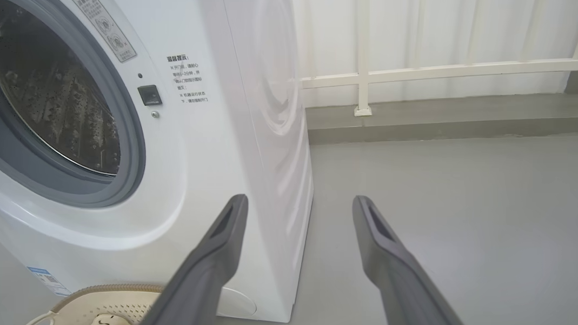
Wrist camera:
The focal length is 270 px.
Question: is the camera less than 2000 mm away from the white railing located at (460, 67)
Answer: yes

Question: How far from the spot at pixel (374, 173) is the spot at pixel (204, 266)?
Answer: 859 mm

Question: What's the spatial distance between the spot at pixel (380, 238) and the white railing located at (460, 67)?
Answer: 1140 mm

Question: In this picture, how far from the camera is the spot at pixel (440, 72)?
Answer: 992 mm

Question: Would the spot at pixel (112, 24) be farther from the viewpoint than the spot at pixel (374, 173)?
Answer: no

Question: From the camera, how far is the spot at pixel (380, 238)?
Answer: 82 mm

